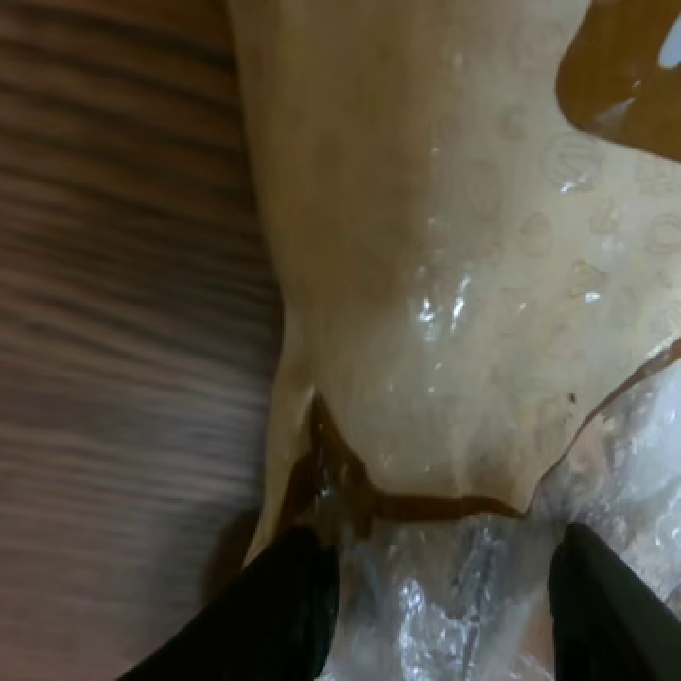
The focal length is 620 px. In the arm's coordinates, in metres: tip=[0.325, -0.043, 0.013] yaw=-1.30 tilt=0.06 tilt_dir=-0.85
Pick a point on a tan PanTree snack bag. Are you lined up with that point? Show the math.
Tan PanTree snack bag: pixel (636, 195)
Going straight down, the gripper lands at: (415, 559)
Offset right in the picture ~ 0.026 m
Offset up in the picture ~ 0.056 m
Picture right, in the arm's axes = (cos(yaw), sin(yaw)) = (cos(-1.30), sin(-1.30)) = (0.267, -0.964)
Picture up, in the arm's axes = (-sin(yaw), cos(yaw)) = (0.964, 0.267)
Move = offset right * picture right + offset up * picture up = 0.026 * (0.267, -0.964) + 0.056 * (0.964, 0.267) = (0.061, -0.010) m
New position = tip + move = (0.325, -0.043) + (0.061, -0.010) = (0.386, -0.053) m
Distance to move = sqrt(0.061**2 + (-0.010)**2) = 0.062 m
Lined up (within 0.02 m)? 0.062 >= 0.02, so no
